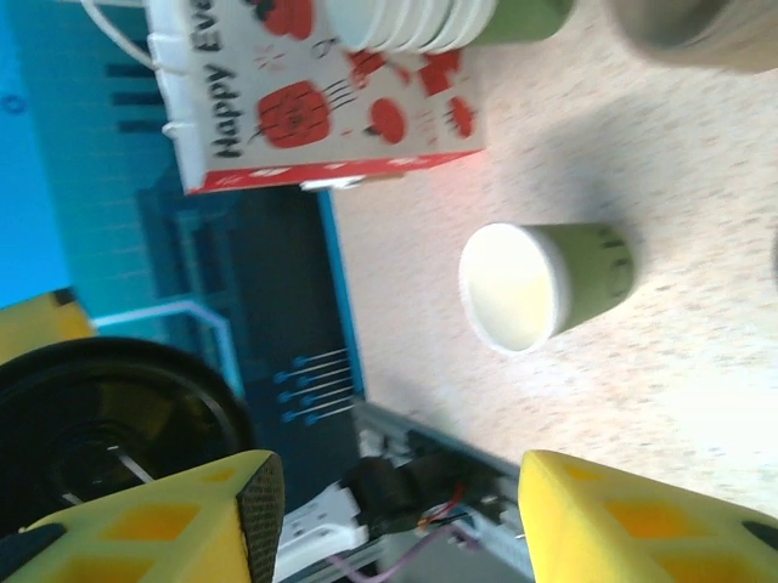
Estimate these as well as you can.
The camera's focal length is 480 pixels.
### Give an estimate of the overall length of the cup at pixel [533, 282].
12.4cm

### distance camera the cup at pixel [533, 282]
34.5cm

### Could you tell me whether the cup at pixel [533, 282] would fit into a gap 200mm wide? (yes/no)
yes

